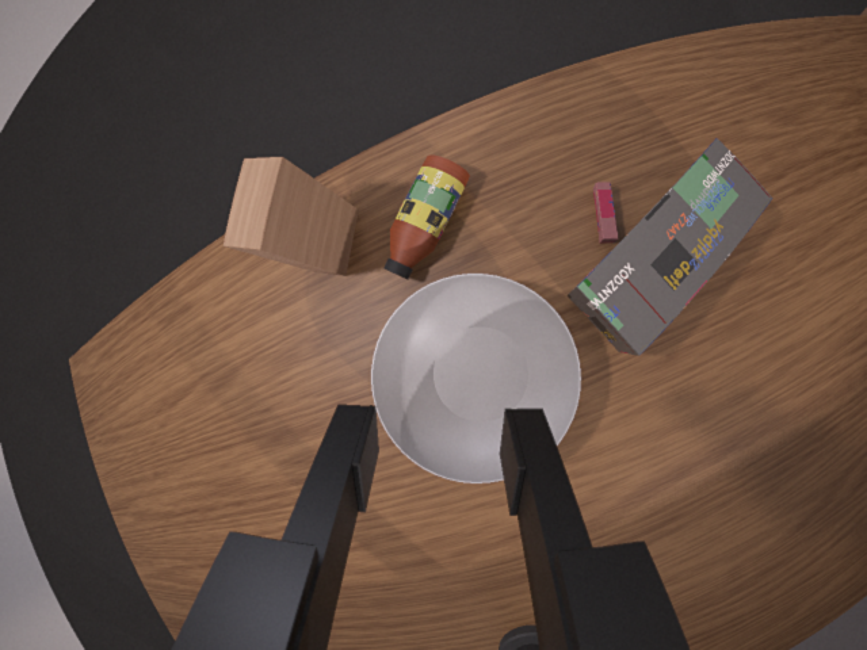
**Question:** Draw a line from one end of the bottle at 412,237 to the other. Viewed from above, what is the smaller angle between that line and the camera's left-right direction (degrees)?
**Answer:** 64 deg

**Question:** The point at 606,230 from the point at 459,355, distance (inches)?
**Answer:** 8.3 inches

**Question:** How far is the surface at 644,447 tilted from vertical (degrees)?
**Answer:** 90 deg

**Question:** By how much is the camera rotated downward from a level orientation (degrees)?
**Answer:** 77 deg

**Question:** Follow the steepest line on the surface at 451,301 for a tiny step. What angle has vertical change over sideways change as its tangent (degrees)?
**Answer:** 46 deg

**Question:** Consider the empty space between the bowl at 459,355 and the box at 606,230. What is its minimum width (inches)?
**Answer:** 4.0 inches

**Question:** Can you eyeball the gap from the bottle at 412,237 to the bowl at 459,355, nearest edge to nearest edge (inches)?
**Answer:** 1.3 inches

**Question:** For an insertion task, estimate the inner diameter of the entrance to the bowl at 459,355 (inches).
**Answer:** 7.9 inches

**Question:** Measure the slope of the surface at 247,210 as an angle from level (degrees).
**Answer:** 0 deg

